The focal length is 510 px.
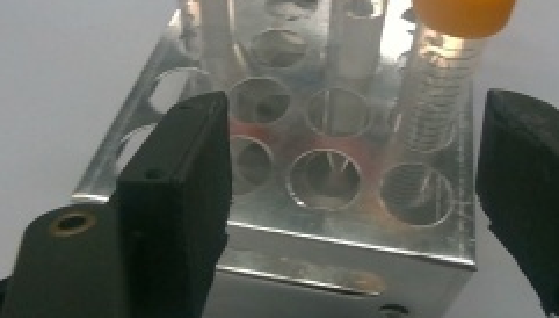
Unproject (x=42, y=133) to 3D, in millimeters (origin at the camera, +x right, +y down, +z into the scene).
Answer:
(-107, -12, 238)

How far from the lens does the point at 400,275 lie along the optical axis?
128mm

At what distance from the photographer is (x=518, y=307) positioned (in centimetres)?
18.4

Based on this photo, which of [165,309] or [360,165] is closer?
[165,309]

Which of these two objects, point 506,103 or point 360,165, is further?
point 360,165

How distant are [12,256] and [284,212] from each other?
129 millimetres

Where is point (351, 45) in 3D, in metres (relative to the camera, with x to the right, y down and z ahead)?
(0.021, -0.032, 0.141)

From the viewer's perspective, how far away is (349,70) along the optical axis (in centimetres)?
15.0

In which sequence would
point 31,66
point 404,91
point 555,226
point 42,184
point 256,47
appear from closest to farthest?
point 555,226, point 404,91, point 256,47, point 42,184, point 31,66

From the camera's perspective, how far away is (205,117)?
9.2 cm

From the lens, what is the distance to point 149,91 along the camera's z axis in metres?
0.15

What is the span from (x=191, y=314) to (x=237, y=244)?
0.06 meters

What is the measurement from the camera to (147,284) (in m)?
0.08

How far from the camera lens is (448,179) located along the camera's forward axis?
13.2 cm

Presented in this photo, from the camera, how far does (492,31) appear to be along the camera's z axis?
0.10 metres

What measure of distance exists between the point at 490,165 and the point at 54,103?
0.21 m

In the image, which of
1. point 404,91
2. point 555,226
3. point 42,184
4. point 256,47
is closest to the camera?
point 555,226

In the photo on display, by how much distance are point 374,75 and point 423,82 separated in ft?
0.11

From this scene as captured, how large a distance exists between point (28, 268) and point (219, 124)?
41 millimetres

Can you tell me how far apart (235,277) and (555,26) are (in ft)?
0.80

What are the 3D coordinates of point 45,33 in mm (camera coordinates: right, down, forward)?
(-126, -68, 279)

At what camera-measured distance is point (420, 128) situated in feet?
0.43
